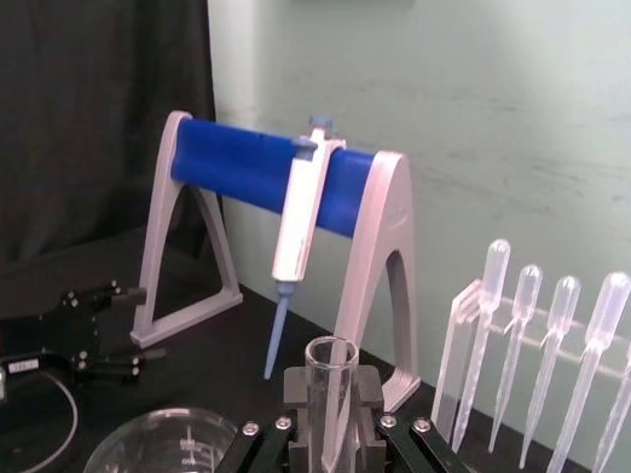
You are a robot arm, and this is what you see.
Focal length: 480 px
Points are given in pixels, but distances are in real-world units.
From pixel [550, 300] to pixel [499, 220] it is 13.9 centimeters.
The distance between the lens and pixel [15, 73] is 67.9 centimeters.
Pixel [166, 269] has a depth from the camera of 77.5 centimeters.
